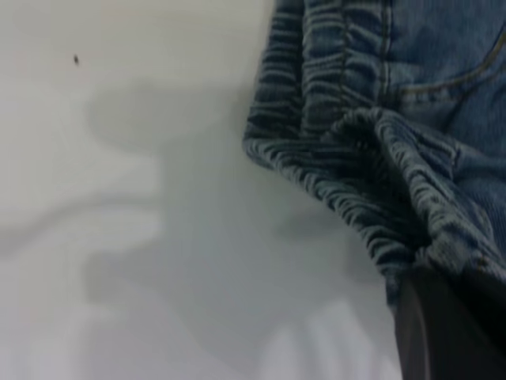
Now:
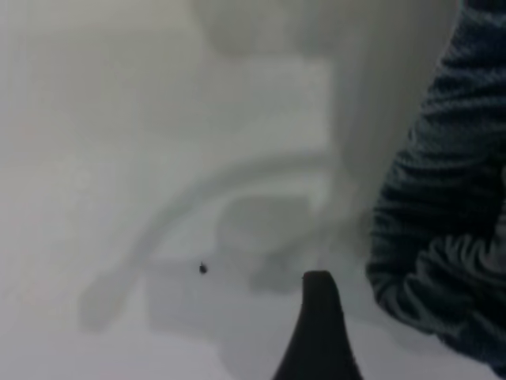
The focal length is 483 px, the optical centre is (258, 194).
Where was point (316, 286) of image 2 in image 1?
on the gripper
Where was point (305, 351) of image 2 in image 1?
on the gripper
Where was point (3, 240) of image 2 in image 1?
out of view
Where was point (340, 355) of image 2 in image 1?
on the gripper
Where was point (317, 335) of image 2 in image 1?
on the gripper
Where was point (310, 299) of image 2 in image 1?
on the gripper
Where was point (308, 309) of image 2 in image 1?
on the gripper
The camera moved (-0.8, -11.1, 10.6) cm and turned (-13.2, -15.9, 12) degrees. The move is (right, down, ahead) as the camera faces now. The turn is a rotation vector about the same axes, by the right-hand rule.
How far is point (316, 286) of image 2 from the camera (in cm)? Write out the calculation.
Same point in image 1: it moves with the camera, so can't triangulate
Depth by eye ≈ 11.6 cm
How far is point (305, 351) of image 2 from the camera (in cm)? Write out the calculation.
Same point in image 1: it moves with the camera, so can't triangulate
Depth by eye ≈ 8.9 cm
